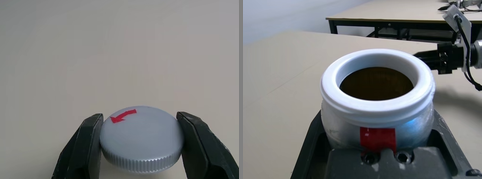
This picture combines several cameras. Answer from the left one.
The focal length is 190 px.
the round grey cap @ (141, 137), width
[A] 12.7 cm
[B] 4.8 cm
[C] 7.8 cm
[B] 4.8 cm
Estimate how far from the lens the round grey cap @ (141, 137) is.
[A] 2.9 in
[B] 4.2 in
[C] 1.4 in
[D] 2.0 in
[B] 4.2 in
